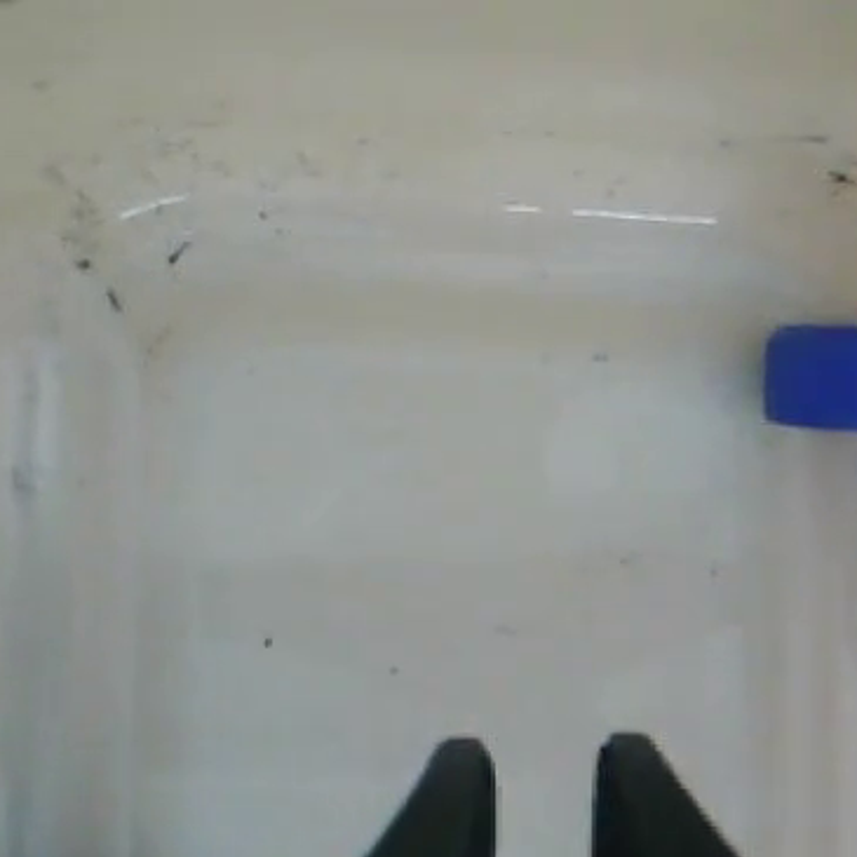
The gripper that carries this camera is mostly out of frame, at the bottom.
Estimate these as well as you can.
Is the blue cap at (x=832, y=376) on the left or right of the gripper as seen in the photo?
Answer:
Right.
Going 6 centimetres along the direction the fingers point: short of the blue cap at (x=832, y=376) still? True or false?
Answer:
False.
